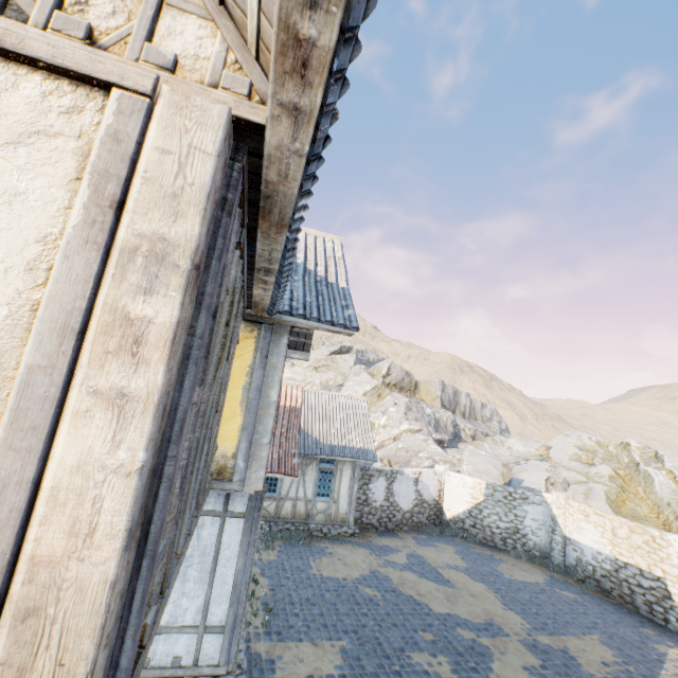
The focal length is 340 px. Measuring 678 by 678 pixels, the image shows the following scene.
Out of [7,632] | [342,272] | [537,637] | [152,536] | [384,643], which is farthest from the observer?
[537,637]

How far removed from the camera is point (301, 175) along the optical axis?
2.16 metres

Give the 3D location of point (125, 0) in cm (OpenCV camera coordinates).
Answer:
(-118, -186, 187)

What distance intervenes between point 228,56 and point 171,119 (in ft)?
2.07

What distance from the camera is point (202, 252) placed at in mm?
1780

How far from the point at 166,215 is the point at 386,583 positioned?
1370 centimetres

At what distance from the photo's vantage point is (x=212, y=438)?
157 inches

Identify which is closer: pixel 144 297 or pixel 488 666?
pixel 144 297

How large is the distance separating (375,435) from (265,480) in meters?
24.6

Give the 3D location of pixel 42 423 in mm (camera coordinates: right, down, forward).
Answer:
(-1163, 331, 1332)

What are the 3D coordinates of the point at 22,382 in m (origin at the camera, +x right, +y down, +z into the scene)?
(-1.25, 0.17, 1.34)

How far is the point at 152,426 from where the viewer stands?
146cm

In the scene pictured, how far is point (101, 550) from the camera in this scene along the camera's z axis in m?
1.35

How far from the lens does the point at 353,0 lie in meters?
1.26

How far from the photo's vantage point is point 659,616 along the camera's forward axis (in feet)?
38.0

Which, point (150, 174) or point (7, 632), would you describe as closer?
point (7, 632)

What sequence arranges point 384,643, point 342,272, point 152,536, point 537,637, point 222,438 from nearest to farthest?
1. point 152,536
2. point 222,438
3. point 342,272
4. point 384,643
5. point 537,637

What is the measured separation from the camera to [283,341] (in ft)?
20.8

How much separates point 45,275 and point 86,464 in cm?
82

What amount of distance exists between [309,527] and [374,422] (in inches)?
666

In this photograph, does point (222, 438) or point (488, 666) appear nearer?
point (222, 438)

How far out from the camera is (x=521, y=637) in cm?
963

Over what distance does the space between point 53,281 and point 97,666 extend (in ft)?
5.05
